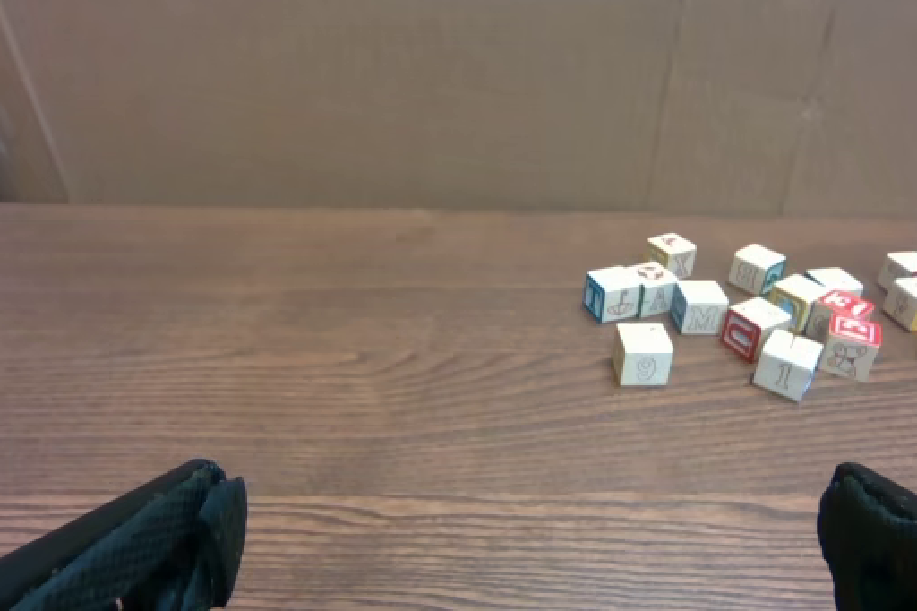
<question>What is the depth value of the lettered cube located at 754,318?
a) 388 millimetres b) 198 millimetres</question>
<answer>a</answer>
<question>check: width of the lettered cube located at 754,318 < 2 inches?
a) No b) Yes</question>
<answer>b</answer>
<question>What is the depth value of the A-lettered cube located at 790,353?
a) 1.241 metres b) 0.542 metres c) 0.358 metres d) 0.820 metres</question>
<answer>c</answer>
